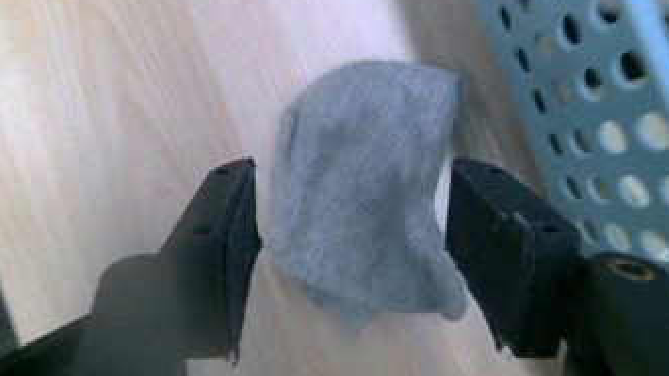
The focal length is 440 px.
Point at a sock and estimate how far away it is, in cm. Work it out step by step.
Location: (362, 198)
Opposite edges: (358, 61), (367, 321)
Size in pixels = √((367 − 358)² + (321 − 61)²) = 260 px
Physical size ≈ 8.7 cm
Depth = focal length × physical size ÷ size in pixels = 440 × 8.7 ÷ 260 = 14.7 cm
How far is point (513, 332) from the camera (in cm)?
7.5
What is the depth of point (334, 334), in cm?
16.8
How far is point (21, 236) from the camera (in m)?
0.173
